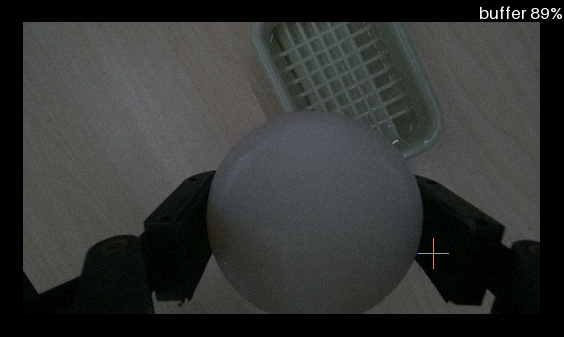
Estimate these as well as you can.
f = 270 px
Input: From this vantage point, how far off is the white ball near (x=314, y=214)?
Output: about 0.07 m
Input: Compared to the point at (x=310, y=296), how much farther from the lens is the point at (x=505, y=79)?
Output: about 0.11 m
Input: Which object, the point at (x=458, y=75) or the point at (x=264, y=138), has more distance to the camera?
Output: the point at (x=458, y=75)
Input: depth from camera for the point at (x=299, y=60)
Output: about 0.18 m
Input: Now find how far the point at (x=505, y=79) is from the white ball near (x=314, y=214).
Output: about 0.20 m
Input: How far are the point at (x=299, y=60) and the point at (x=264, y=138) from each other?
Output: about 0.12 m
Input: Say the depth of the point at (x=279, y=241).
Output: about 0.07 m
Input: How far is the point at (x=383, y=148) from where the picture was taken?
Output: about 0.07 m
